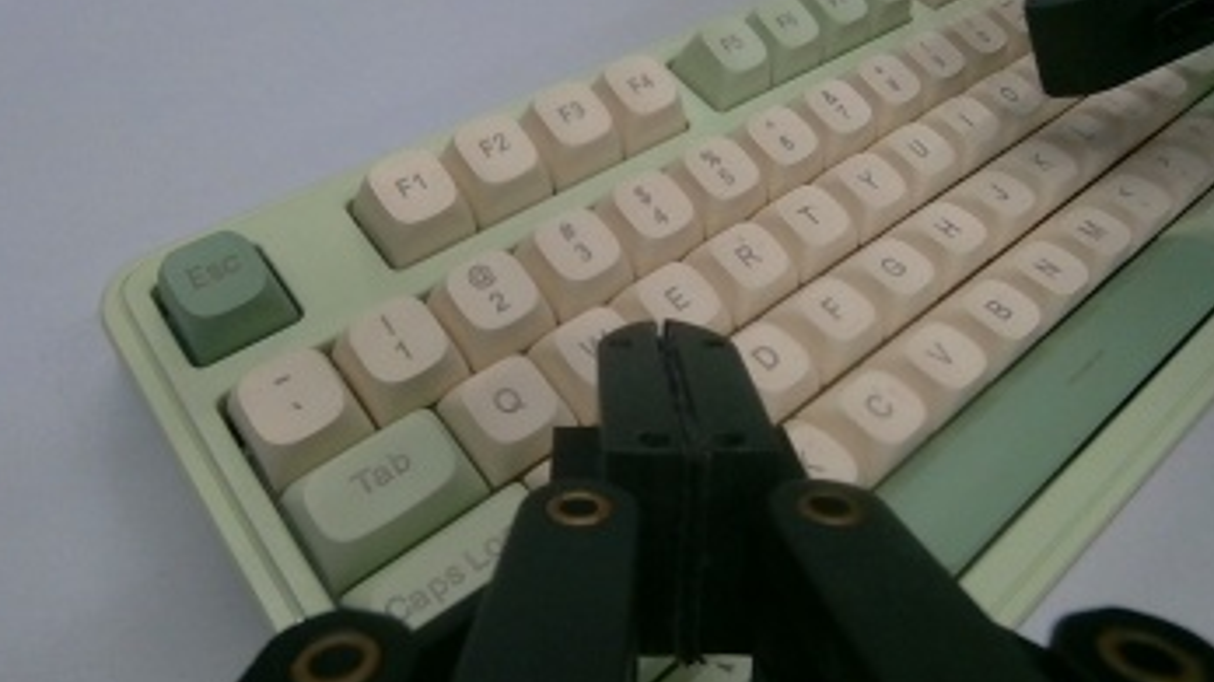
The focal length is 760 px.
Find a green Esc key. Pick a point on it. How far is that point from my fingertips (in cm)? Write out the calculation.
Where the fingertips would meet: at (646, 393), depth ~ 11.4 cm
Green Esc key: at (229, 302), depth ~ 12.5 cm
Ahead = object depth - fingertip depth = 12.5 - 11.4 = 1.1 cm
Right of the fingertips ~ -6.8 cm
Down from the fingertips ~ -1.4 cm
Distance = sqrt(ahead**2 + right**2 + down**2) = sqrt(1.1**2 + (-6.8)**2 + (-1.4)**2) = 7.0 cm
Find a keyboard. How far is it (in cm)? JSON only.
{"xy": [995, 264], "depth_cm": 16.2}
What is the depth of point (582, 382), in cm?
12.9
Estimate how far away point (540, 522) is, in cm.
6.8
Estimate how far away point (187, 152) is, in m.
0.20
